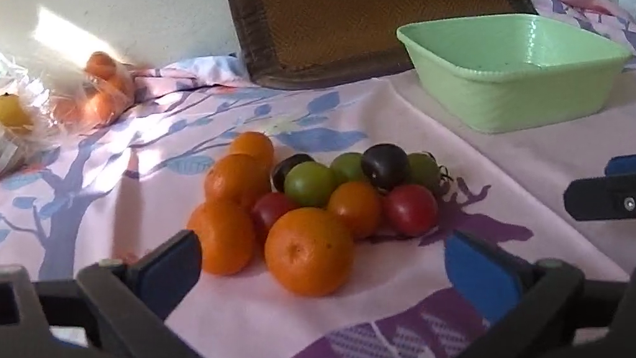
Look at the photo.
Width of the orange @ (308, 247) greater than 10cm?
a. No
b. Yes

a.

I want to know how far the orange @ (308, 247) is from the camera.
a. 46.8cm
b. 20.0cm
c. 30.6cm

b.

